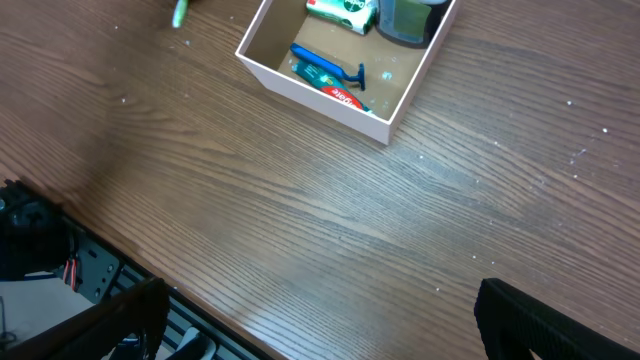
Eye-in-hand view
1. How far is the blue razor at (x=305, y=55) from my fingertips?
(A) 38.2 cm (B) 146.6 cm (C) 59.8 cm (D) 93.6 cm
A
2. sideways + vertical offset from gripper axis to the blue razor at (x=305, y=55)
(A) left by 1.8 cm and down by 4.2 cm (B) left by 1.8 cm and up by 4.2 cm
B
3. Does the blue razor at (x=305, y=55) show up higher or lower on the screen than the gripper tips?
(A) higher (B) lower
A
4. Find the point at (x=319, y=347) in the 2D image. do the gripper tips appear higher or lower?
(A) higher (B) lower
A
